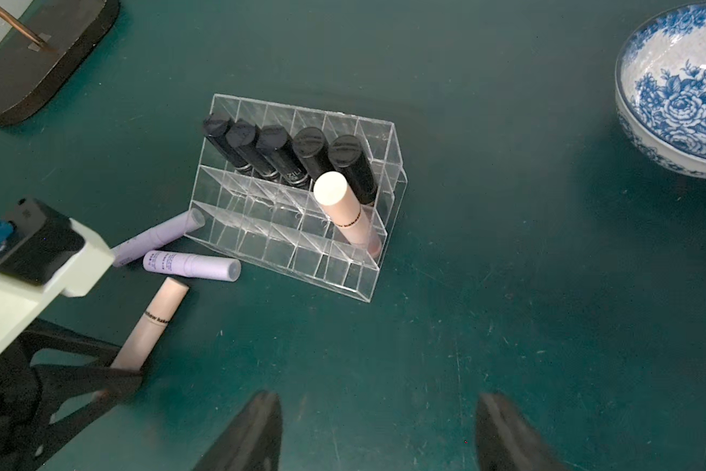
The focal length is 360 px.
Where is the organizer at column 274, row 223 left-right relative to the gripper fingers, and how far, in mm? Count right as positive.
-81

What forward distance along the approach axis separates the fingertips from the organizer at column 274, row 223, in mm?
201

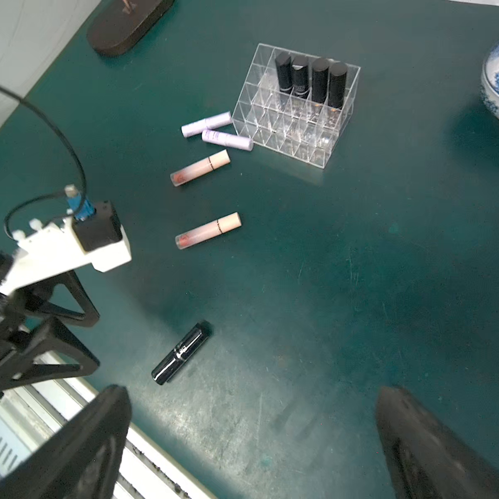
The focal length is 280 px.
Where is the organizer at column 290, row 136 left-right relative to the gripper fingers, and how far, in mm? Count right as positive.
59

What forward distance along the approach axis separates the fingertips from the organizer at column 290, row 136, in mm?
368

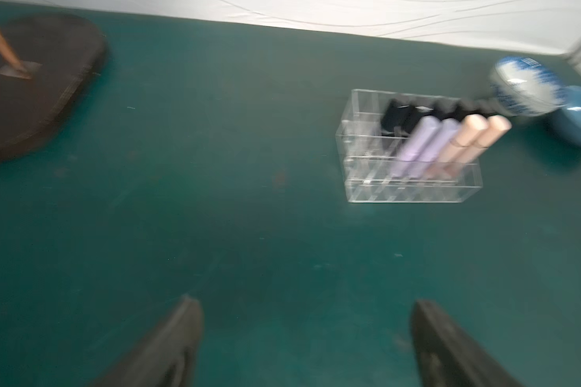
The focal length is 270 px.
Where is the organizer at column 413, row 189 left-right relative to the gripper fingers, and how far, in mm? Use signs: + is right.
133

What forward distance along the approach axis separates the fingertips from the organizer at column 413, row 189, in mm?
214

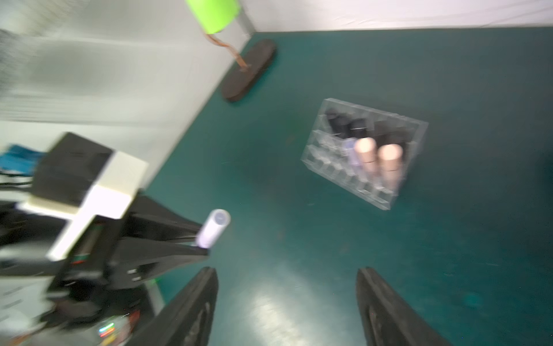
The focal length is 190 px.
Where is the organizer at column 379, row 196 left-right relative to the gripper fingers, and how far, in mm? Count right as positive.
146

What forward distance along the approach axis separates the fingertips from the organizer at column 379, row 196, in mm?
187

